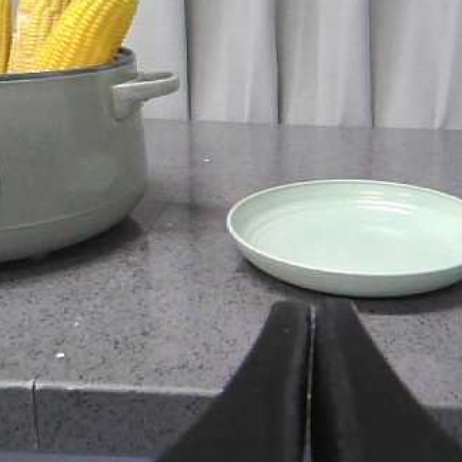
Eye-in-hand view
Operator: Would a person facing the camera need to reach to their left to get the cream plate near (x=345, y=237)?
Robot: Yes
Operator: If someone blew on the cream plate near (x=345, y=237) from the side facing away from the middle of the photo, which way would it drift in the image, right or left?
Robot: Left
